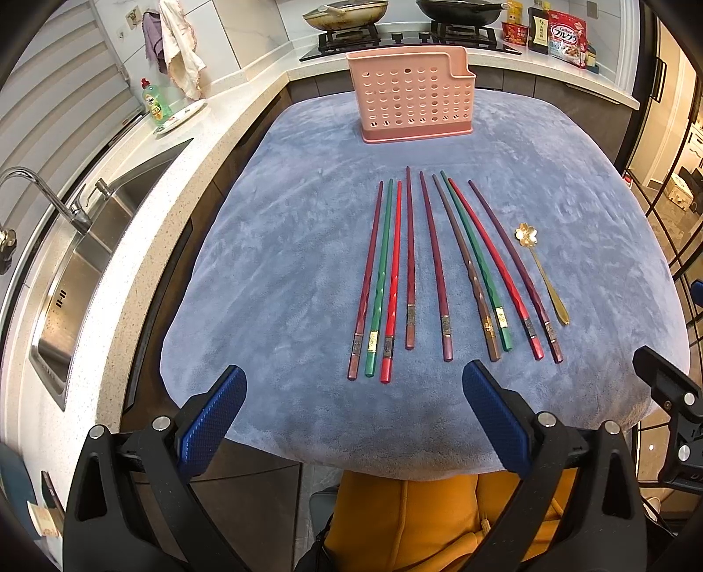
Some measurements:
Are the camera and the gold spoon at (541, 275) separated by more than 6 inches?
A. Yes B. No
A. Yes
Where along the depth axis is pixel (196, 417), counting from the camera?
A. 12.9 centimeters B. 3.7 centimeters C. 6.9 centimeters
C. 6.9 centimeters
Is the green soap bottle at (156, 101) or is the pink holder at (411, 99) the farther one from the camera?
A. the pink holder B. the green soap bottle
B. the green soap bottle
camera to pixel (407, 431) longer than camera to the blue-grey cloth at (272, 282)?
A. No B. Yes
A. No
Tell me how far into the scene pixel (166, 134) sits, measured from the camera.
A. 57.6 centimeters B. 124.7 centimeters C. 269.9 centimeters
A. 57.6 centimeters
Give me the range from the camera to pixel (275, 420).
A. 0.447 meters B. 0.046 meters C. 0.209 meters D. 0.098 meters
C. 0.209 meters
